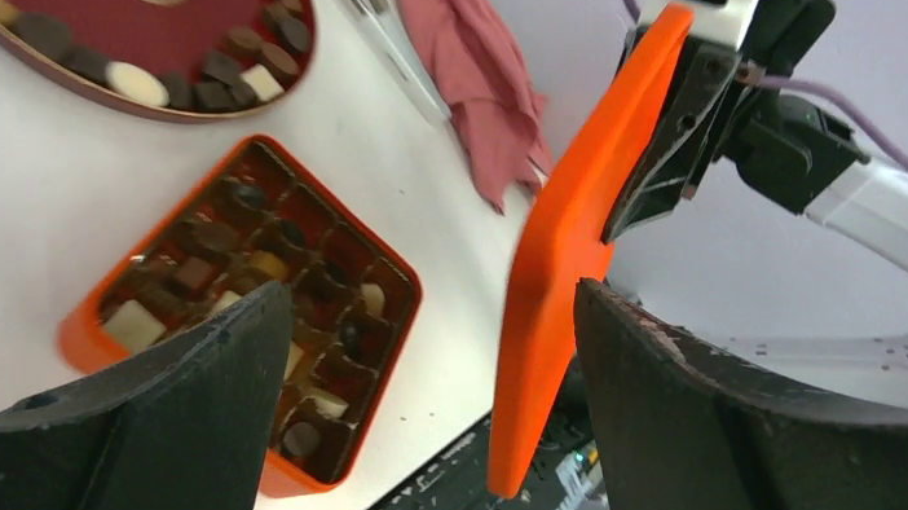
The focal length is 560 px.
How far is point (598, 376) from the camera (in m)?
0.12
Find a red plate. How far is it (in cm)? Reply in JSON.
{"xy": [157, 21], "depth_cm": 43.3}
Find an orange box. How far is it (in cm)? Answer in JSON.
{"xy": [259, 206], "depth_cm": 39.7}
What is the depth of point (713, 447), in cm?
7.4
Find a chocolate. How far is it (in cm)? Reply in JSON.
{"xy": [39, 30], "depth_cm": 34.8}
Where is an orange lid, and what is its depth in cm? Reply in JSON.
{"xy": [564, 254], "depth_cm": 15.9}
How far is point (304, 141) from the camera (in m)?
0.50
